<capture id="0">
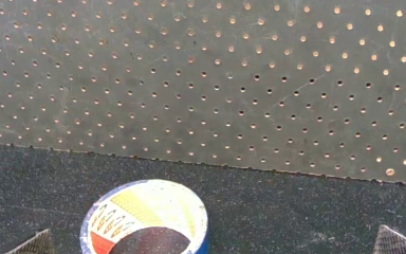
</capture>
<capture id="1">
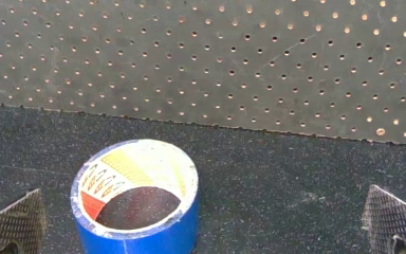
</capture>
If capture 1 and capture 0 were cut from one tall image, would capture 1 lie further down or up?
down

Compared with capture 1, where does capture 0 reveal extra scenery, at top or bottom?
top

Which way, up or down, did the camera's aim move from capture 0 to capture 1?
down

